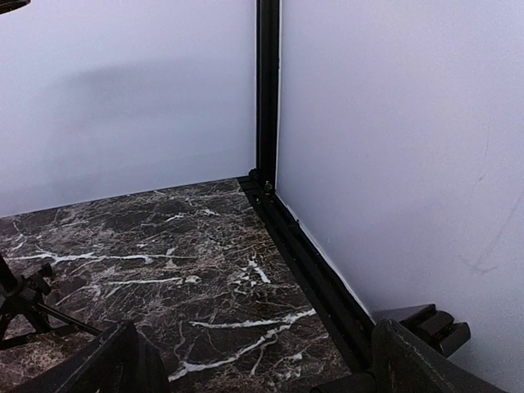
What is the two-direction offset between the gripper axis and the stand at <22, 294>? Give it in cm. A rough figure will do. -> 18 left, then 5 down
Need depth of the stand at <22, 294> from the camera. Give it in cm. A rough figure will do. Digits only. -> 16
